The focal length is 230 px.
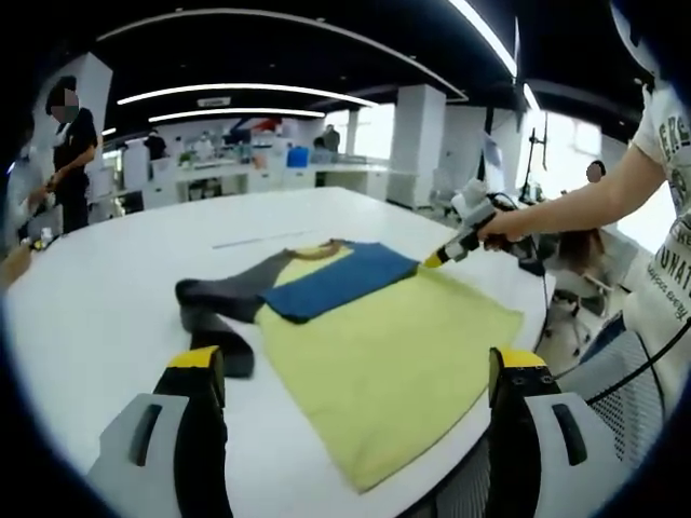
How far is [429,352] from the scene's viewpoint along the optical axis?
0.261 metres

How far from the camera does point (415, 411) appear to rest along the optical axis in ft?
0.603

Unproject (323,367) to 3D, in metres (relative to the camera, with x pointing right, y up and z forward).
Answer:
(-0.036, -0.125, 0.229)

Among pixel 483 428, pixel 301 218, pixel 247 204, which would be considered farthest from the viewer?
pixel 247 204

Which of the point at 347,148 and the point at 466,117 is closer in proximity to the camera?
the point at 466,117

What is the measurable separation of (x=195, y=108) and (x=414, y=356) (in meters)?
6.924

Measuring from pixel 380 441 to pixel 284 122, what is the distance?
6.689 metres

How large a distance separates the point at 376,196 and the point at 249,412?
10.678 ft

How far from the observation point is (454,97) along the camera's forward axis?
3.937 metres

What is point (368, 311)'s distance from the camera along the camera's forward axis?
328mm

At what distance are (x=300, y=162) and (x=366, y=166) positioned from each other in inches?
54.75

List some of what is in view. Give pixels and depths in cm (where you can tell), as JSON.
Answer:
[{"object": "yellow garment", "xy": [389, 356], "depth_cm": 25.2}, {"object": "white table", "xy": [97, 313]}]

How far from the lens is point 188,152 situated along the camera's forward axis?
154.06 inches

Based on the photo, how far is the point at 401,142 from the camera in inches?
166.09

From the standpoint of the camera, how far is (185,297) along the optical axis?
0.245 metres

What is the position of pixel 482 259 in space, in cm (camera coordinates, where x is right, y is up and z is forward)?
(34.0, -1.6, 55.2)

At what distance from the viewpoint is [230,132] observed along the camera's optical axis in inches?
189.09

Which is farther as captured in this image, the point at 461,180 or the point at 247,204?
the point at 461,180
